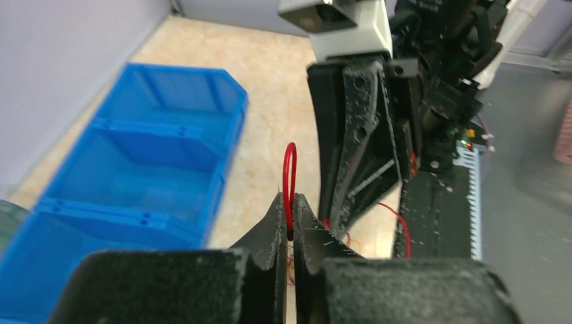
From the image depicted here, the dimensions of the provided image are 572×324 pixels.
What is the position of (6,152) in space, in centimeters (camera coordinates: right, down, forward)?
(-54.9, -1.9, 55.6)

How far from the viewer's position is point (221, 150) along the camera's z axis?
510 mm

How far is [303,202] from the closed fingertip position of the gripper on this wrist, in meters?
0.03

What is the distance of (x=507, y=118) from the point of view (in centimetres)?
60.1

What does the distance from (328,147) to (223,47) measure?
0.66 metres

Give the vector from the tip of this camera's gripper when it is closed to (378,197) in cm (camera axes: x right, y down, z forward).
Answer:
(6.8, 0.8, 7.7)

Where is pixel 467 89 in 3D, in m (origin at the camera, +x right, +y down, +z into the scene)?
(0.273, -0.112, 0.445)

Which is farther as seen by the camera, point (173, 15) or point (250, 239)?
point (173, 15)

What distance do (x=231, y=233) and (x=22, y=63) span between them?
20.27 inches

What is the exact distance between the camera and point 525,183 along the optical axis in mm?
522

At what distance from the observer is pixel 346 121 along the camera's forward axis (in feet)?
0.65

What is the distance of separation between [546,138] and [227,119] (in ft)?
2.12

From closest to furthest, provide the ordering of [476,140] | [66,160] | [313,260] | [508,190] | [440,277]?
[440,277]
[313,260]
[66,160]
[508,190]
[476,140]

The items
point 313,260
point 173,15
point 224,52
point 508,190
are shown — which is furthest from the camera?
point 173,15

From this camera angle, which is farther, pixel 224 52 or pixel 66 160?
pixel 224 52

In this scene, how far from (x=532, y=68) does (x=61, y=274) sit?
1.04m

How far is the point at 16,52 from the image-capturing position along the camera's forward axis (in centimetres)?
53.6

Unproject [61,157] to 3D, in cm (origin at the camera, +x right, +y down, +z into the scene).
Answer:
(-47.6, -0.9, 59.7)

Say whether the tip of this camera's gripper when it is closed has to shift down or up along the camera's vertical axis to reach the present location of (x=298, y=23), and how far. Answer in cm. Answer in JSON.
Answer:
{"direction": "up", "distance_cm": 10.9}

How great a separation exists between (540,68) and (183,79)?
804mm

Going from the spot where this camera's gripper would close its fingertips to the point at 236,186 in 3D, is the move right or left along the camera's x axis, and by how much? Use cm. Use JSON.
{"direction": "left", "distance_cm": 10.1}

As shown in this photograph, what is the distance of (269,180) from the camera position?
1.804ft

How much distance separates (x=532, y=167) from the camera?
540 millimetres

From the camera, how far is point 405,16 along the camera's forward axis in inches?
8.96

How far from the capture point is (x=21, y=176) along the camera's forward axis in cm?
58.7

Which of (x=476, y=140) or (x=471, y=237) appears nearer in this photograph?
(x=471, y=237)

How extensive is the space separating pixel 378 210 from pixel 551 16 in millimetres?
583
